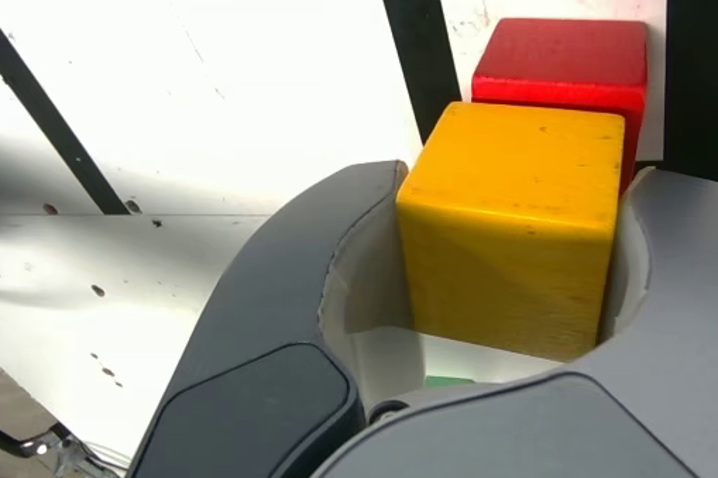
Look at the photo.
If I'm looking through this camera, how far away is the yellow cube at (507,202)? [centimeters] 9.9 cm from the camera.
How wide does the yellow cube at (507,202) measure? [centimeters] About 3.8 cm.
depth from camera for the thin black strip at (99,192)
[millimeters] 278 mm, roughly.
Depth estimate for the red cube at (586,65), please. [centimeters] Maybe 13.2 cm.
